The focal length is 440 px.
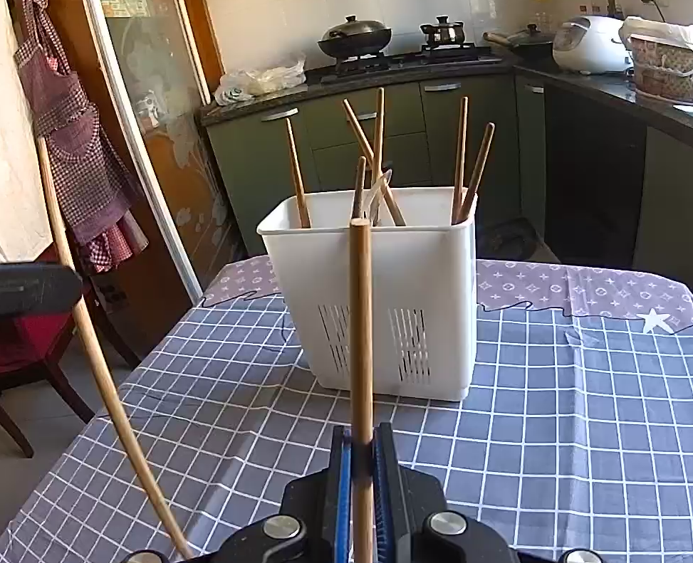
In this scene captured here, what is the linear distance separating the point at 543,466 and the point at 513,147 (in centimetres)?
173.9

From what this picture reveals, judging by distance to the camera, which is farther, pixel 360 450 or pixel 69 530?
pixel 69 530

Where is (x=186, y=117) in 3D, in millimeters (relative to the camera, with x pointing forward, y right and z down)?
(1560, -622, -658)

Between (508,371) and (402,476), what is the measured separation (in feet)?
0.94

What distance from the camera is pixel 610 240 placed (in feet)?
3.72

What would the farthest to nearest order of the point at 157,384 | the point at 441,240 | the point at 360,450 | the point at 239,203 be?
the point at 239,203, the point at 157,384, the point at 441,240, the point at 360,450

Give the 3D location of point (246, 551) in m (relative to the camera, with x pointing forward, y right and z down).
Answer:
(0.067, -0.018, 0.048)

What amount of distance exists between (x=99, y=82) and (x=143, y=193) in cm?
38.0

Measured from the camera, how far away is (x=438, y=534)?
7.0cm

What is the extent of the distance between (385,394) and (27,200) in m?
1.18

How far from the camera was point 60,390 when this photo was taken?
1.17 m

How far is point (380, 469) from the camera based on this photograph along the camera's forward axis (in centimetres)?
9.5

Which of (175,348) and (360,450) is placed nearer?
(360,450)

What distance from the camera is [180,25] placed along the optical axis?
5.140ft

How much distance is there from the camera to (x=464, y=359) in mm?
305

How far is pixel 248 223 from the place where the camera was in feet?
6.33

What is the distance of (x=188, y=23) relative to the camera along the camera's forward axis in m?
1.62

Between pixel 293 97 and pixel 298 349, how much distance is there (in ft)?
4.76

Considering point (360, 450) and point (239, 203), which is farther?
point (239, 203)

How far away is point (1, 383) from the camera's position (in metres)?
1.12

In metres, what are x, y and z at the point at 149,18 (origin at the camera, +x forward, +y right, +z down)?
(1.289, -0.714, -0.991)

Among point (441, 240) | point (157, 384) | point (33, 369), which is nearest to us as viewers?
point (441, 240)

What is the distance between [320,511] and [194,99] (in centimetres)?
190.0
